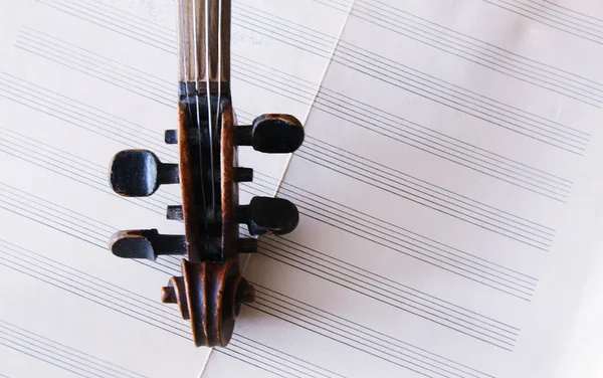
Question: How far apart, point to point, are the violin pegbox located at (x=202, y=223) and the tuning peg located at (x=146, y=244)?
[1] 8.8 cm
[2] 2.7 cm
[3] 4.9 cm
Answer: [2] 2.7 cm

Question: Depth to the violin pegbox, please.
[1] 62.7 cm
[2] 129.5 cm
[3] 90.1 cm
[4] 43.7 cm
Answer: [4] 43.7 cm

